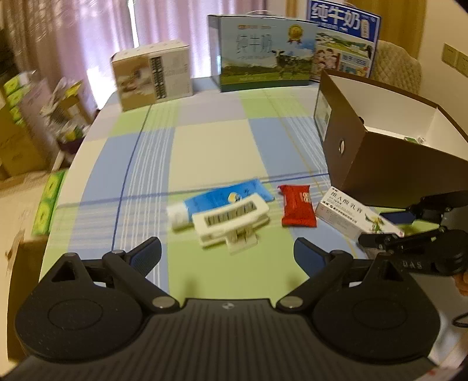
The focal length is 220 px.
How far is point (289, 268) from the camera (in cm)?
22.1
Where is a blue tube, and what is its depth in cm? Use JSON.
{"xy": [216, 205], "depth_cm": 26.6}
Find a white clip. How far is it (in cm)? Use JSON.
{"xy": [231, 222], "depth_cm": 23.2}
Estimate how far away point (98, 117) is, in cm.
45.9
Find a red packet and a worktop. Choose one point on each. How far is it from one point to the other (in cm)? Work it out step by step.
Red packet: pixel (298, 209), depth ≈ 25.6 cm
Worktop: pixel (211, 141), depth ≈ 37.7 cm
Offset in the image plane ≈ 15.7 cm
Depth offset = 37.7 − 25.6 = 12.1 cm
Straight-line distance = √(offset in the image plane² + depth offset²) = √(15.7² + 12.1²) = 19.8 cm
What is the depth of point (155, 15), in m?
0.992
